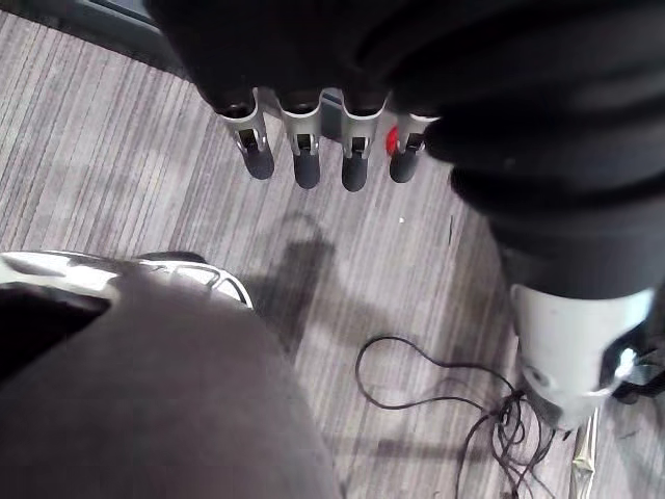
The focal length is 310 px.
[request] Tell me how far into the scene point (432, 381) sits, measured from the camera. Use mm.
[reply] 654
[request] Tell me how far into the scene point (182, 394) sits, measured from the camera. Use mm.
[reply] 109
[request] Tell me how far into the scene point (320, 44) sits, measured from the camera. Use mm.
[reply] 66
[request] Tell me how far into the scene point (190, 327) sits, measured from the camera. Use mm.
[reply] 146
[request] Tell me how far into the scene point (630, 307) sits, measured from the camera. Use mm.
[reply] 77
